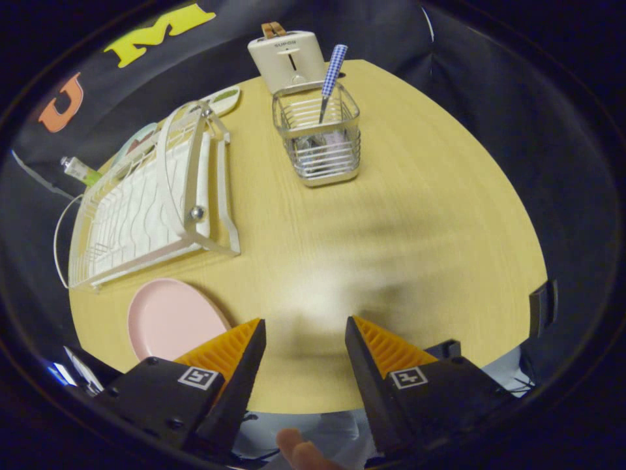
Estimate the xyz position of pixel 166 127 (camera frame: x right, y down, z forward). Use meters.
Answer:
(-0.138, -0.119, 0.135)

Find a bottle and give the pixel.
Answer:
[79,171]

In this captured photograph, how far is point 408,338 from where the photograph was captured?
6.46 inches

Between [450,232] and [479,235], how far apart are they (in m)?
0.043

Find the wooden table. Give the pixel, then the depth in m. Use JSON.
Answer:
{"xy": [407, 215], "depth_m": 0.213}

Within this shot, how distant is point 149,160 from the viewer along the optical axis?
34.3cm

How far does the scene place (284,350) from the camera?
0.588 ft

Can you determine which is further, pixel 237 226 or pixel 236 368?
pixel 237 226

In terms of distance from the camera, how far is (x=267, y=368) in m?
0.173

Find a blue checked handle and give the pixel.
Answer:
(332, 78)

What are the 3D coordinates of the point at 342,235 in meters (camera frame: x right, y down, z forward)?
(0.030, 0.000, 0.218)

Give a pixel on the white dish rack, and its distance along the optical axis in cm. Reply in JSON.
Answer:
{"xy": [146, 202], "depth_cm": 28.9}

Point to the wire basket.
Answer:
(321, 140)

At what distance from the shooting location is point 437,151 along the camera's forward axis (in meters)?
0.234

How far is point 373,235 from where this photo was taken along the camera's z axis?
212 millimetres

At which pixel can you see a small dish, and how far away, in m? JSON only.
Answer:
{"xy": [224, 99], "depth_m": 0.357}

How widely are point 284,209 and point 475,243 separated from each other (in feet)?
0.750

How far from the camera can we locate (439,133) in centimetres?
24.3

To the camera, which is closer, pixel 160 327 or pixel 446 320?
pixel 446 320

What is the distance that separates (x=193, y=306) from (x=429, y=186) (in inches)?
12.75

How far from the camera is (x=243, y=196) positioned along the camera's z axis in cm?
25.8

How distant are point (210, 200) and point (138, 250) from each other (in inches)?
6.68
